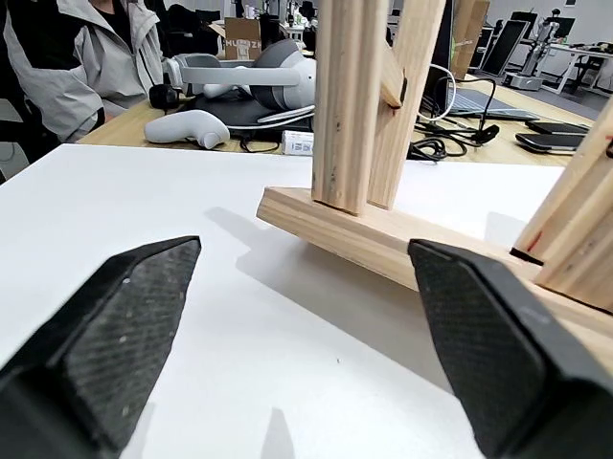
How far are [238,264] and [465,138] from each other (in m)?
0.567

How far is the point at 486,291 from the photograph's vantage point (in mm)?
61

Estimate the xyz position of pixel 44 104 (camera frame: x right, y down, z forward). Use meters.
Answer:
(-0.655, -0.334, 0.722)

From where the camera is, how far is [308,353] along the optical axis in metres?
0.188

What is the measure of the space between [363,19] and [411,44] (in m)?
0.093

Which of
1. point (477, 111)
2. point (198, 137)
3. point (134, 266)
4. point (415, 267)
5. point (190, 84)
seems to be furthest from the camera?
point (477, 111)

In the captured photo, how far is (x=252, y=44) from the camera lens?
3.792 feet

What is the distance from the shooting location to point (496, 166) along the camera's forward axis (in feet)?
1.524

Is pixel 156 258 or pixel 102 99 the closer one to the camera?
pixel 156 258

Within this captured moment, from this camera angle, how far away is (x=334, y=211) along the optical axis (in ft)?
0.604

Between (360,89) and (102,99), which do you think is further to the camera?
(102,99)

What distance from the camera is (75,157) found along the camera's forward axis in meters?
0.385

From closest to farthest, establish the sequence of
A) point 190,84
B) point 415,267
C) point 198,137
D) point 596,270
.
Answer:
point 415,267, point 596,270, point 198,137, point 190,84

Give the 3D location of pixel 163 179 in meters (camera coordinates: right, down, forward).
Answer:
(-0.174, -0.071, 0.357)

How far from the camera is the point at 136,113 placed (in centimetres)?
57.7

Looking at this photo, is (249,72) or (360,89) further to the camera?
(249,72)

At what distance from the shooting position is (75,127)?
76.4 centimetres

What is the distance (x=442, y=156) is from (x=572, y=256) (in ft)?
1.266

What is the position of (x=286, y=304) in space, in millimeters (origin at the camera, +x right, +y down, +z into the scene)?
(-14, 51, 219)

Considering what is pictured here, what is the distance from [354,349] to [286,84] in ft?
1.501

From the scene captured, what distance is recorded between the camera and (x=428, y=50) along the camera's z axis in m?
0.219

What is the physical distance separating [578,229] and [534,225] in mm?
19

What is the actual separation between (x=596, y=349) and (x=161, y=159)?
45.6 cm
